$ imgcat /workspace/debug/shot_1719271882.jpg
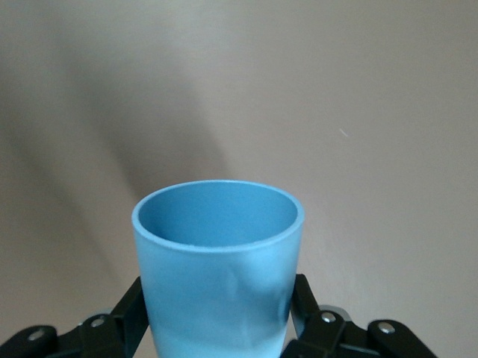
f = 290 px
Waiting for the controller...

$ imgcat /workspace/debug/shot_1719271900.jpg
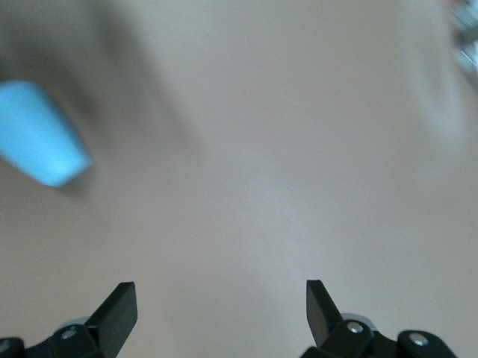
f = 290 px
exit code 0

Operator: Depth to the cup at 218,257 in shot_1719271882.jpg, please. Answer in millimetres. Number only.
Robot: 98
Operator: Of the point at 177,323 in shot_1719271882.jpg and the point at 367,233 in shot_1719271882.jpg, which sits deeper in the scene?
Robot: point at 367,233 in shot_1719271882.jpg
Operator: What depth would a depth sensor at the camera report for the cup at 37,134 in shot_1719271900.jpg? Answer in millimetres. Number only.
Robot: 301
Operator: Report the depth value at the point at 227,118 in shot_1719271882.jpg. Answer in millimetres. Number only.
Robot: 290
